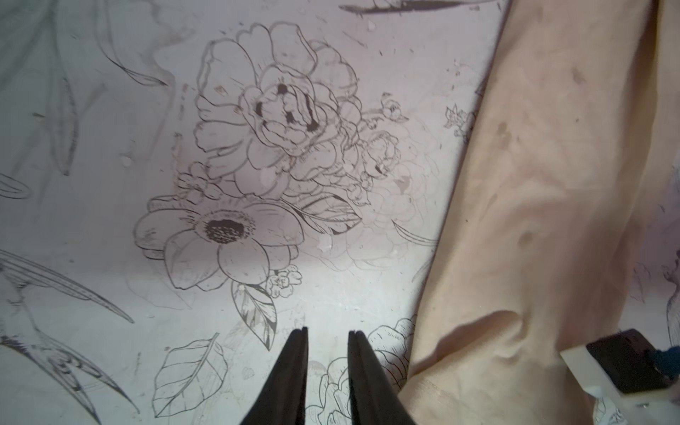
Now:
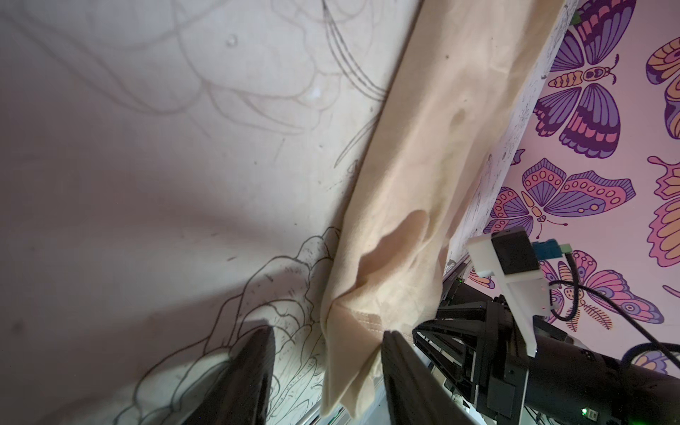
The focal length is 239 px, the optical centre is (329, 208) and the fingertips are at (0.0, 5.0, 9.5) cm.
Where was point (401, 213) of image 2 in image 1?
[481, 311]
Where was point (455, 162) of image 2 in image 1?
[535, 271]
